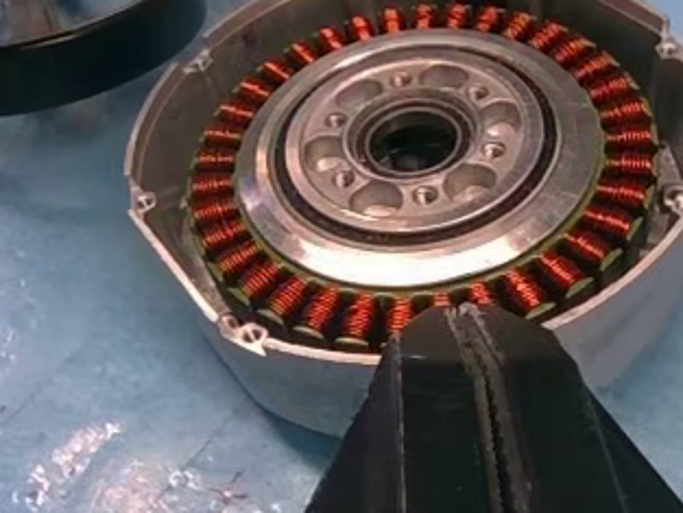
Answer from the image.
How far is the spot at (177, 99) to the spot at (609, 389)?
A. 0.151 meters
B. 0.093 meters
B

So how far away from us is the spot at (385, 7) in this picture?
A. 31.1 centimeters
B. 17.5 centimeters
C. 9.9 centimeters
B

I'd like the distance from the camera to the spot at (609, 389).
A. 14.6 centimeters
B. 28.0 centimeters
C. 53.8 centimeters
A

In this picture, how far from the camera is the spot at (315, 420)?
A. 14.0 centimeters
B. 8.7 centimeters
A

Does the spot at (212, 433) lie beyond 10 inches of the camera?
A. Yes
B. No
B

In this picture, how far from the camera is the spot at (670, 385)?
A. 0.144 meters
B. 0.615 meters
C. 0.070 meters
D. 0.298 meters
A

